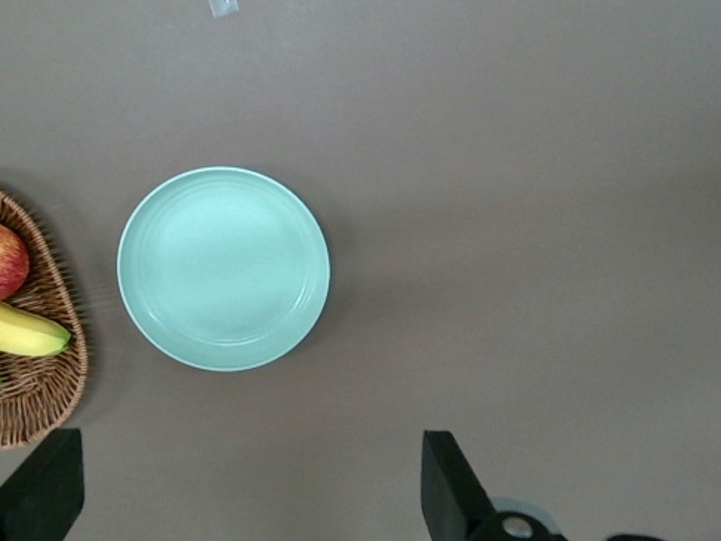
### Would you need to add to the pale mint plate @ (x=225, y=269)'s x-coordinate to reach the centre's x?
yes

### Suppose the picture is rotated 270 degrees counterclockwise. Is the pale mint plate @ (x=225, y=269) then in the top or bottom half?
top

